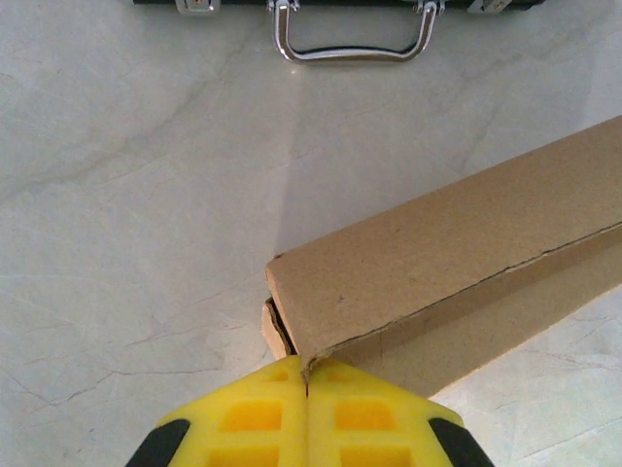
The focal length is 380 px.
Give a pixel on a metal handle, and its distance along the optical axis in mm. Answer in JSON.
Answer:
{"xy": [356, 55], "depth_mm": 251}

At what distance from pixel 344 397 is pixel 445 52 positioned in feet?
0.904

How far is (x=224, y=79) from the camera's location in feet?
0.800

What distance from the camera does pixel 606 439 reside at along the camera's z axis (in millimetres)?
271

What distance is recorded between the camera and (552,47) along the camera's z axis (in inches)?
11.40

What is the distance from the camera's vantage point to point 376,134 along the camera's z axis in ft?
0.849

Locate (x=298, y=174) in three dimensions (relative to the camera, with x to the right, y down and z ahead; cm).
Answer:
(-0.4, -3.9, 24.8)

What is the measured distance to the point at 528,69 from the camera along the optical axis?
284 millimetres

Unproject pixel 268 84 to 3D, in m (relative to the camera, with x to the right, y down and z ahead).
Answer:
(-0.024, -0.098, 0.249)

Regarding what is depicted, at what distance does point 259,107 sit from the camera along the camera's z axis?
24.6 centimetres

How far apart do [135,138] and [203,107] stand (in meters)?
0.046

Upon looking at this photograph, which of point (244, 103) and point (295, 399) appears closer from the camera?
point (295, 399)

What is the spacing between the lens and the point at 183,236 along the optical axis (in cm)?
23.2

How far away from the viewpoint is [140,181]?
230 millimetres

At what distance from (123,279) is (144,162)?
0.233ft

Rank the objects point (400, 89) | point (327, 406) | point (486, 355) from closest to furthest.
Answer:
1. point (327, 406)
2. point (486, 355)
3. point (400, 89)

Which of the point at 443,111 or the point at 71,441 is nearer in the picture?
the point at 71,441

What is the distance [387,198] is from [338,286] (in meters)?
0.183
